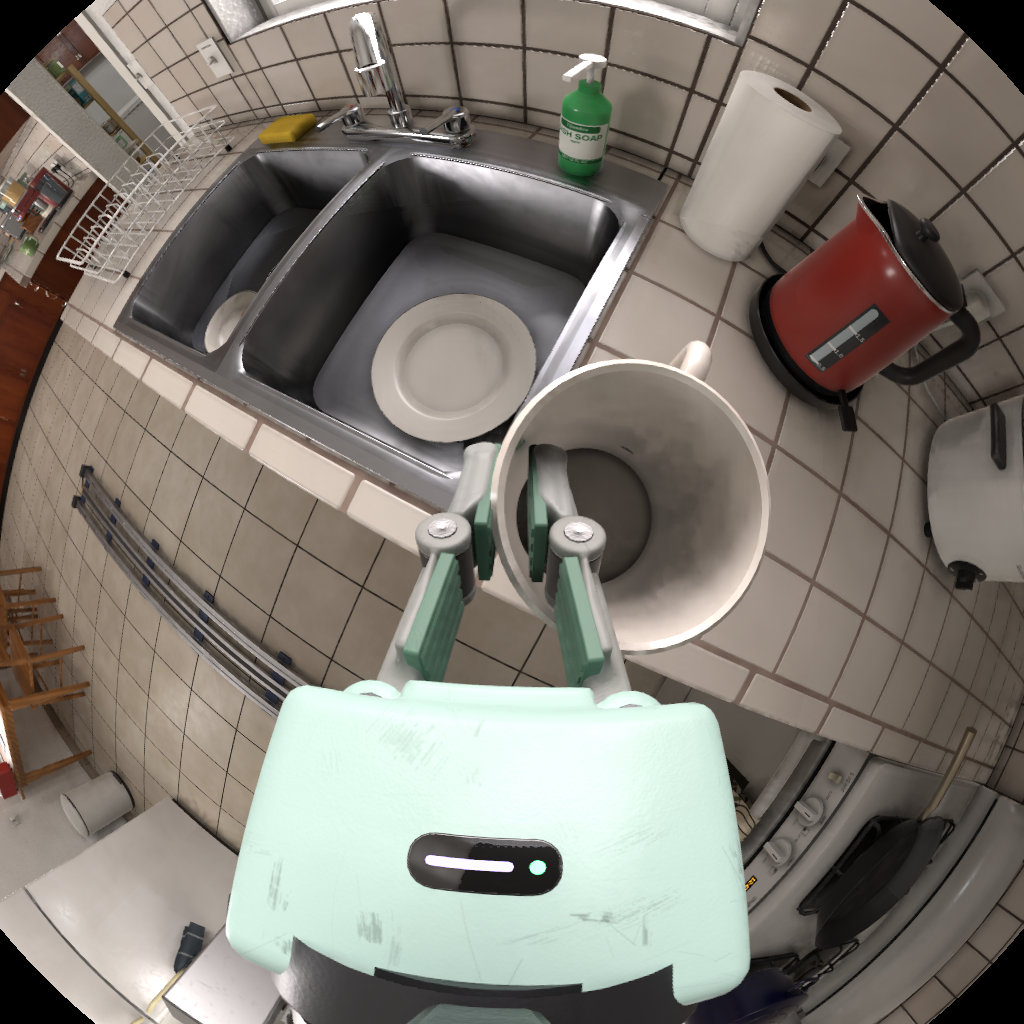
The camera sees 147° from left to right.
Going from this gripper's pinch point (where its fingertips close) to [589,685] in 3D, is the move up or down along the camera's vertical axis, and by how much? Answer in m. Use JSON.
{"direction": "down", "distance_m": 0.042}

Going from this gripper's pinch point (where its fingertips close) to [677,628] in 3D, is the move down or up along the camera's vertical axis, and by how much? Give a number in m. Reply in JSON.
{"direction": "down", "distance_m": 0.043}

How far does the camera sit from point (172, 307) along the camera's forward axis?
0.508 metres

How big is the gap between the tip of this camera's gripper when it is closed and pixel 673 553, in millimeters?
91

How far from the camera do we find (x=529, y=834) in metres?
0.038

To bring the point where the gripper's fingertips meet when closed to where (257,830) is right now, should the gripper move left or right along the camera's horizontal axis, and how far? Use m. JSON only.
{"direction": "left", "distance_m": 0.036}

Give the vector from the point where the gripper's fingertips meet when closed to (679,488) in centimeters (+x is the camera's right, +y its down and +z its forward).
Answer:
(8.0, -0.5, 4.3)

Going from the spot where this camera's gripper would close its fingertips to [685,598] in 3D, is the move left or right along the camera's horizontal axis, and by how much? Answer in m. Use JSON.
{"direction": "right", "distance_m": 0.064}

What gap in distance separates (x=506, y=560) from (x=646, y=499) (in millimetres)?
140

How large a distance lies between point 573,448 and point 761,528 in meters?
0.131

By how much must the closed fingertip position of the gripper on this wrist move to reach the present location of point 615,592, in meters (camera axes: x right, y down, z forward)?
(0.051, 0.046, 0.056)

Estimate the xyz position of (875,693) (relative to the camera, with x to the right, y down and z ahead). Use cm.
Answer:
(48.2, 24.1, 33.0)

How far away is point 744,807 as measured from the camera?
1.574 ft

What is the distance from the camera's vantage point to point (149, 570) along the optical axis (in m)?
1.288

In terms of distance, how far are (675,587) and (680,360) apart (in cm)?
9.7

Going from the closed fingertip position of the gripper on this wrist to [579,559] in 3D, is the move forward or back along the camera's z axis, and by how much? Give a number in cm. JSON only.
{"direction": "back", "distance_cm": 3.9}

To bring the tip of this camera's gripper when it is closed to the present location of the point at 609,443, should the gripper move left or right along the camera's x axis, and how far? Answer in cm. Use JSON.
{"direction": "right", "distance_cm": 5.2}

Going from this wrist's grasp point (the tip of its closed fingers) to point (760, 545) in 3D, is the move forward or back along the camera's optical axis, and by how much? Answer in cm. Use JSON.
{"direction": "back", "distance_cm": 2.5}

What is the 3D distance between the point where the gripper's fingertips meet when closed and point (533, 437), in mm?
23

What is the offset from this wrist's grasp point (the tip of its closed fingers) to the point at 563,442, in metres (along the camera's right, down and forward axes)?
(0.026, -0.030, 0.066)
